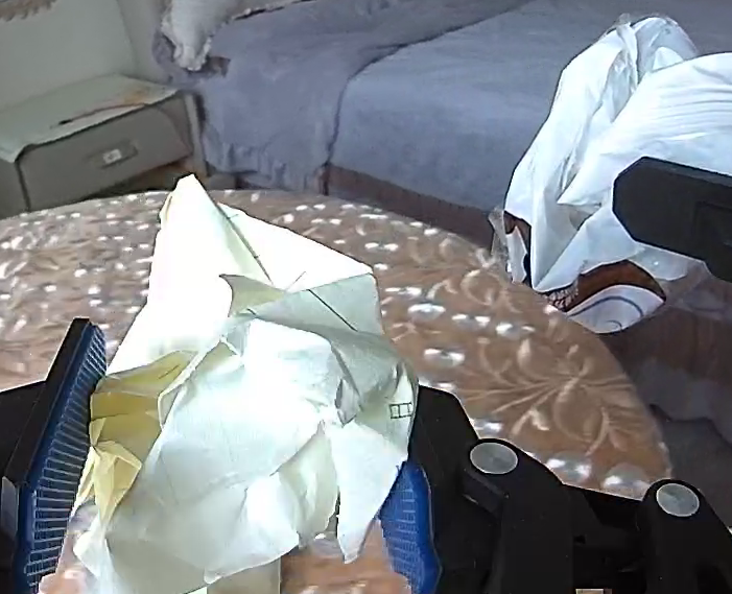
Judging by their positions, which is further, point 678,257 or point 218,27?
point 218,27

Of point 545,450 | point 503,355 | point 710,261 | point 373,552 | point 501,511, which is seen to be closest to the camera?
point 501,511

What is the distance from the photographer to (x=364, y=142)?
1.19m

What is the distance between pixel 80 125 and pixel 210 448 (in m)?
1.35

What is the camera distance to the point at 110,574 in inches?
3.50

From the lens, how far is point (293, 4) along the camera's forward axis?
1.60 m

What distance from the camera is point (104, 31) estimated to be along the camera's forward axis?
152.9 centimetres

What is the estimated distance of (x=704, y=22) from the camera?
1497 millimetres

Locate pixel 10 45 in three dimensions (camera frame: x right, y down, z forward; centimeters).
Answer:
(-87.9, -62.0, 134.1)

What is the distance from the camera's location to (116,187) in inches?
53.04

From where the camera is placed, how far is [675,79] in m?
0.11

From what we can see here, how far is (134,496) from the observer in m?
0.09

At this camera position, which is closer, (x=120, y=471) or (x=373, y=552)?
(x=120, y=471)

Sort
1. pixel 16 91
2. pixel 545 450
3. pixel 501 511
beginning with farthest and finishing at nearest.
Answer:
1. pixel 16 91
2. pixel 545 450
3. pixel 501 511

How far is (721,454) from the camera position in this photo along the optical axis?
958 mm

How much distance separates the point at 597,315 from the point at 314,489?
7.3 centimetres

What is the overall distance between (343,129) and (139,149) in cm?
49.1

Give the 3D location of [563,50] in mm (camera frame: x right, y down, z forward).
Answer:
(436, -491, 1244)

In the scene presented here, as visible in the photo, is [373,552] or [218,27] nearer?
[373,552]

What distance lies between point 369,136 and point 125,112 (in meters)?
0.56

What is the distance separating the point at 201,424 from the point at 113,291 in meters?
0.46

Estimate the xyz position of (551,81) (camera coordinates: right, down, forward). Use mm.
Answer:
(347, -366, 1078)

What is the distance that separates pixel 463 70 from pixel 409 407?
1.16 m
